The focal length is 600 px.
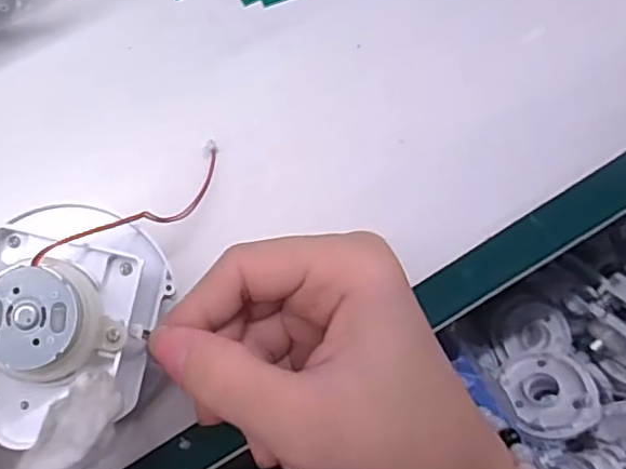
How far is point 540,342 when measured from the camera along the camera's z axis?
24.39 inches

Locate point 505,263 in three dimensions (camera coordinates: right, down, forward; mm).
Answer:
(68, 9, 257)

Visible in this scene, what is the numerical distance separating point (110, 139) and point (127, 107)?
0.051 feet

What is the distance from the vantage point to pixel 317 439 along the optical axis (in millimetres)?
157

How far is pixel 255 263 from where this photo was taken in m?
0.175

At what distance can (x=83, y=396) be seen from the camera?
141mm

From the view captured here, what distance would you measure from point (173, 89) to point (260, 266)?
0.350ft

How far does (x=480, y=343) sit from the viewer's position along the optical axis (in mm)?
597

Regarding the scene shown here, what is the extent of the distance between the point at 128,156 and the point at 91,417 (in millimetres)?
122

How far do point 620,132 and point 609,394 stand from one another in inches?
16.92

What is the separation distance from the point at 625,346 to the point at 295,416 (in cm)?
53.0

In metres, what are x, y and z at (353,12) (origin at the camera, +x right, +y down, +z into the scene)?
(0.015, -0.095, 0.260)

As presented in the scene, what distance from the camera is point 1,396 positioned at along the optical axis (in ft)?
0.492

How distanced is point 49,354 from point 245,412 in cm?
5.2

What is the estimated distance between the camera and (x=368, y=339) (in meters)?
0.169

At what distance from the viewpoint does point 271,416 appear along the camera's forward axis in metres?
0.157

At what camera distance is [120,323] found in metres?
0.158

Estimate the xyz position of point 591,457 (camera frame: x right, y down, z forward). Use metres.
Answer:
(0.205, 0.171, 0.565)
